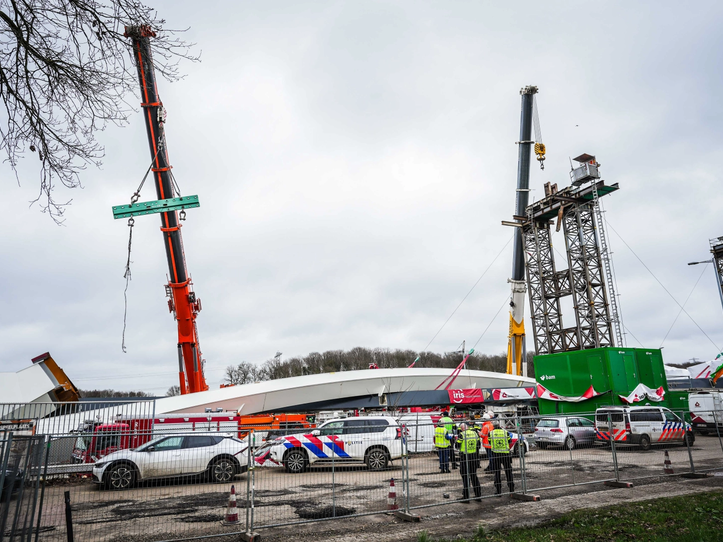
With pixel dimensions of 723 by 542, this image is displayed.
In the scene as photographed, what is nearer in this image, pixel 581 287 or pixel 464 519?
pixel 464 519

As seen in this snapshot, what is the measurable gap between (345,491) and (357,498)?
0.67 m

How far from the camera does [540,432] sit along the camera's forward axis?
1341 cm

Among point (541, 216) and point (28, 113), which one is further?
point (541, 216)

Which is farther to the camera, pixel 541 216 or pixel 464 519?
pixel 541 216

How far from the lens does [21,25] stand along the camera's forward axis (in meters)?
5.64

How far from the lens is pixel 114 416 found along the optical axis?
20196 mm

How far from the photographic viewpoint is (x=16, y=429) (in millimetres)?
9988

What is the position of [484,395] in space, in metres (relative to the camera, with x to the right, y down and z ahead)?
(9.22, 9.33, 37.12)

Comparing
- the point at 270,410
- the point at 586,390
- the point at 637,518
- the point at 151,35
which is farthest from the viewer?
the point at 270,410

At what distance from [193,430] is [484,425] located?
26.5ft

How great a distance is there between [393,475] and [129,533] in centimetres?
791

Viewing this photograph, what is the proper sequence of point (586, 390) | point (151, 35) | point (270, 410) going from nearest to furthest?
point (151, 35)
point (586, 390)
point (270, 410)

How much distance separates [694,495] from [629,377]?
667 inches

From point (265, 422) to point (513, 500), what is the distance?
18866mm

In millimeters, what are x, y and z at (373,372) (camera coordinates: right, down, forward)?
(994, 8803, 42465)

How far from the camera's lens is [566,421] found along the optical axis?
12.6 meters

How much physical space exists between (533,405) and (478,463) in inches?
1204

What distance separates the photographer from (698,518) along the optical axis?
25.5 feet

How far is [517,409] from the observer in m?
33.2

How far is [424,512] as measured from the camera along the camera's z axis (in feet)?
31.1

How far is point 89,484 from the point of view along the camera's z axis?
913cm

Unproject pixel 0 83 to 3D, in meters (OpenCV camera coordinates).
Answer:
(-4.34, -2.26, 5.75)
